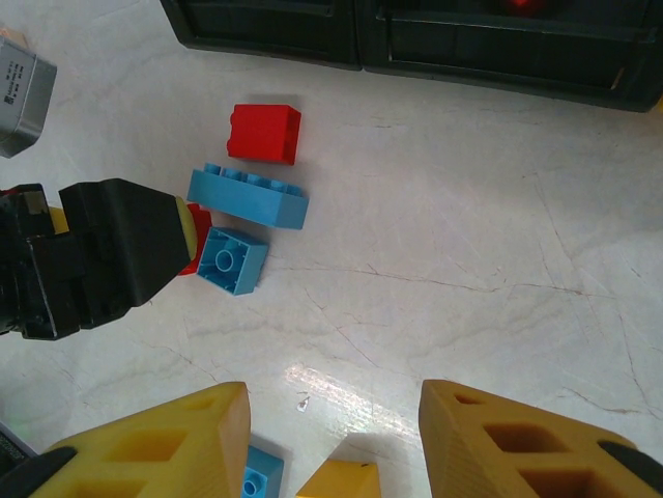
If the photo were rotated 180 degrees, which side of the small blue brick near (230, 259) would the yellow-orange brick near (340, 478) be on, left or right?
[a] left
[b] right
a
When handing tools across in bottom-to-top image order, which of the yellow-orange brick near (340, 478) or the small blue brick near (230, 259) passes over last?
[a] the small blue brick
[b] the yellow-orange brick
a
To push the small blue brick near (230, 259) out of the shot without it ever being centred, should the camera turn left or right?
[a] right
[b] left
a
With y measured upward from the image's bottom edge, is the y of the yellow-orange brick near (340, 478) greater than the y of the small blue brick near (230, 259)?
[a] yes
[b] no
b
